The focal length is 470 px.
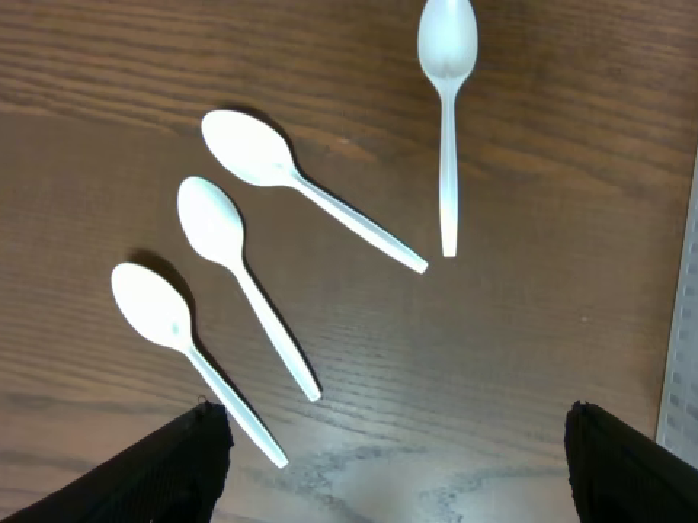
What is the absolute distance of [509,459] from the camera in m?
0.30

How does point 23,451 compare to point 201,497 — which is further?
point 23,451

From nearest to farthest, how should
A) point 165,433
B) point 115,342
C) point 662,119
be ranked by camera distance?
point 165,433 < point 662,119 < point 115,342

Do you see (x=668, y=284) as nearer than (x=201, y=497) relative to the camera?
No

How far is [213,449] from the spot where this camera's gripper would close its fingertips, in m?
0.04

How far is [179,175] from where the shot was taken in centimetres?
32.5

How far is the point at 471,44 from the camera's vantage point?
0.29m

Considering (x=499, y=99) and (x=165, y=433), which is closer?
(x=165, y=433)

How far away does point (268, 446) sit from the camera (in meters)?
0.32

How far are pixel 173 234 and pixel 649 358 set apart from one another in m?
0.32

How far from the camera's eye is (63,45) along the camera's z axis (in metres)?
0.33

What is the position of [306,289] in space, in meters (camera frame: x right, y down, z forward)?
(-0.027, 0.019, 0.316)

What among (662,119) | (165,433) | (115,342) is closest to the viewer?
(165,433)

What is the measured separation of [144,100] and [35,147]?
0.08 meters

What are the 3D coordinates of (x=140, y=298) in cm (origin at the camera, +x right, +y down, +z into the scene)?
(-13.5, 2.4, 31.9)

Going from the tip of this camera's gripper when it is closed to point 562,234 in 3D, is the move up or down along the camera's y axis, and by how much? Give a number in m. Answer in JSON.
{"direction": "up", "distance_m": 0.051}

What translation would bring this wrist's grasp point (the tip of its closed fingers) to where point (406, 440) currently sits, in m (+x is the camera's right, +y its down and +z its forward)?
(0.031, 0.085, 0.215)

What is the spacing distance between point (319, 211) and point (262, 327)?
8.6 cm

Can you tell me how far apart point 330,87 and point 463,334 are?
0.18m

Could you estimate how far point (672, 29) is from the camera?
0.924 feet

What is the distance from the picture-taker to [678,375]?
0.27m

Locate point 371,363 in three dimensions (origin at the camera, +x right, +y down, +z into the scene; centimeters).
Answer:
(1.5, 6.7, 31.1)

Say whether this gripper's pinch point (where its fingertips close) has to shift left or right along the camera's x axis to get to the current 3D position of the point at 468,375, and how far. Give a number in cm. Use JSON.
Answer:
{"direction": "right", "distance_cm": 7.1}

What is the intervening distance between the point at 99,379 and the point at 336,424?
16.5 cm

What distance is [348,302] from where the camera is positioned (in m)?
0.31

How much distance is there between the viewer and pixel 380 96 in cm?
30.7

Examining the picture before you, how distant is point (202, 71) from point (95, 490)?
30.8 centimetres
